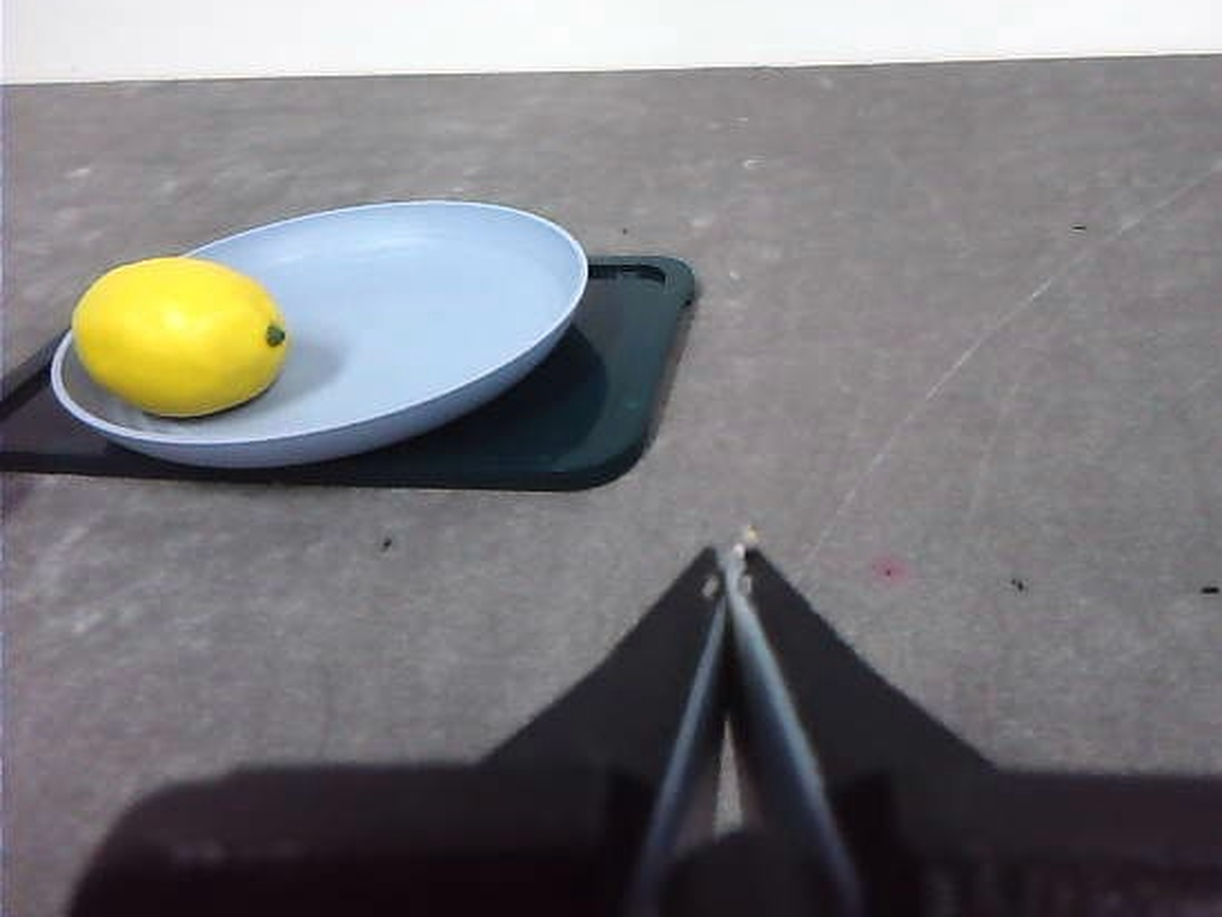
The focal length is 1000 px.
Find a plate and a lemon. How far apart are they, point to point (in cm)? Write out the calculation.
Plate: at (424, 303), depth ≈ 43.7 cm
Lemon: at (176, 332), depth ≈ 34.4 cm
Gap across the image ≈ 5.8 cm
Depth gap = 43.7 - 34.4 = 9.3 cm
Total distance = √(gap across the image² + depth gap²) = √(5.8² + 9.3²) = 11.0 cm
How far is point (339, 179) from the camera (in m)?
0.605
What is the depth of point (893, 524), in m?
0.318
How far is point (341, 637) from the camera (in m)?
0.292
